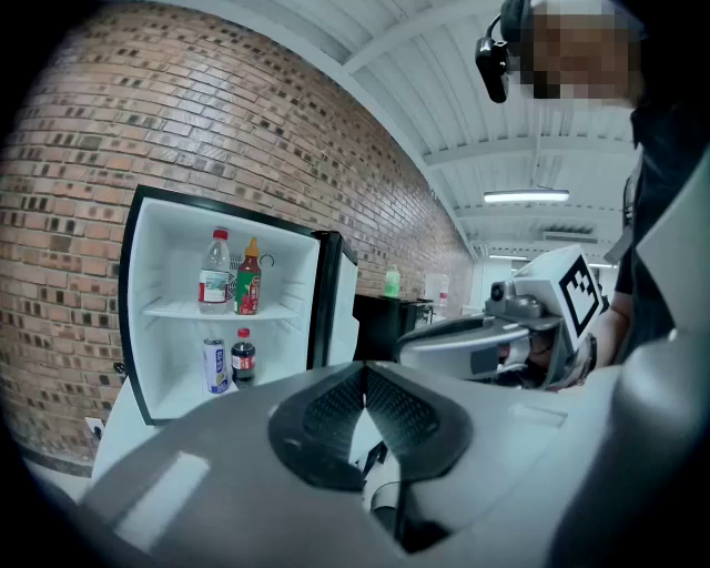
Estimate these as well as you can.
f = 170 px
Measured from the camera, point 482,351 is 10cm away.
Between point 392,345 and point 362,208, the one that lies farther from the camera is point 362,208.
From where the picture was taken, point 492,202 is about 249cm away.
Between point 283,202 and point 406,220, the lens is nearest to point 283,202.
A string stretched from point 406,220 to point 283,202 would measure 115cm.
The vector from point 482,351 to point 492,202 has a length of 372cm.
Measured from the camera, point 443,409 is 5cm away.
